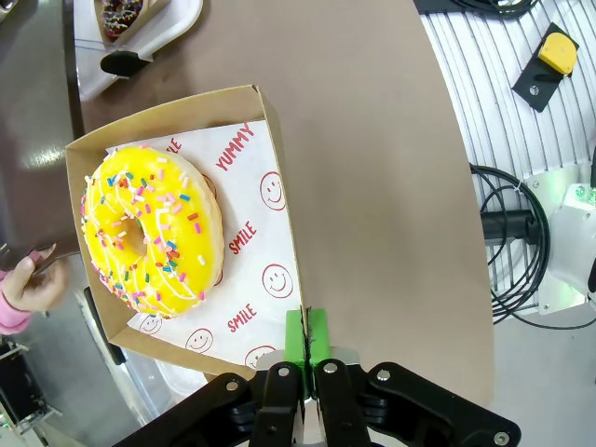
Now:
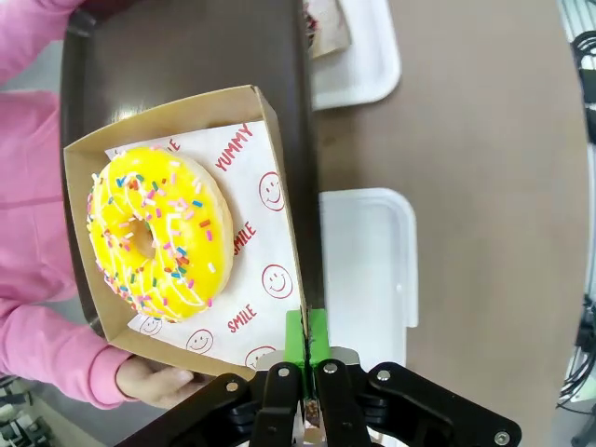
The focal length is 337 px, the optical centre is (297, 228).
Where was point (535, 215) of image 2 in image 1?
[361, 72]
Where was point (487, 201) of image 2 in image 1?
[303, 76]
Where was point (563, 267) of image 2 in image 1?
[419, 119]
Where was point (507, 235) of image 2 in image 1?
[335, 101]
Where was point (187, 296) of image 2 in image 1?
moved
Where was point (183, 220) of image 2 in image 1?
moved
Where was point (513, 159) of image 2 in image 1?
[320, 29]
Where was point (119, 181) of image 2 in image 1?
moved
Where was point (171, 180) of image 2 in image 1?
moved
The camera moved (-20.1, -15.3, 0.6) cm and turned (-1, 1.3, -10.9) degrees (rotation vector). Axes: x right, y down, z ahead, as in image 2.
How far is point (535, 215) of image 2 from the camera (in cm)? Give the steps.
Same point in image 1: (361, 72)
Lens distortion: too large to triangulate
Depth ≈ 35.0 cm
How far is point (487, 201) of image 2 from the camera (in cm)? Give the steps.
Same point in image 1: (303, 76)
Lens distortion: too large to triangulate
Depth ≈ 37.1 cm
